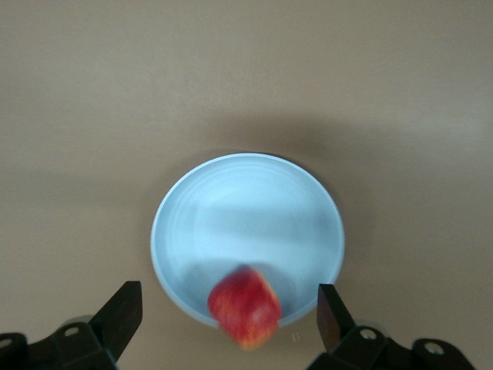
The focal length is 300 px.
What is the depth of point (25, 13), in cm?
27.9
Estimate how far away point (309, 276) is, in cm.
33.2
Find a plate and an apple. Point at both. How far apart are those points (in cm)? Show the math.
Plate: at (252, 210), depth ≈ 32.0 cm
Apple: at (243, 304), depth ≈ 28.0 cm
Gap in the image plane ≈ 8.7 cm
Depth gap = 32.0 - 28.0 = 4.0 cm
Straight-line distance = √(gap in the image plane² + depth gap²) = √(8.7² + 4.0²) = 9.6 cm
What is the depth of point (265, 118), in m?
0.30
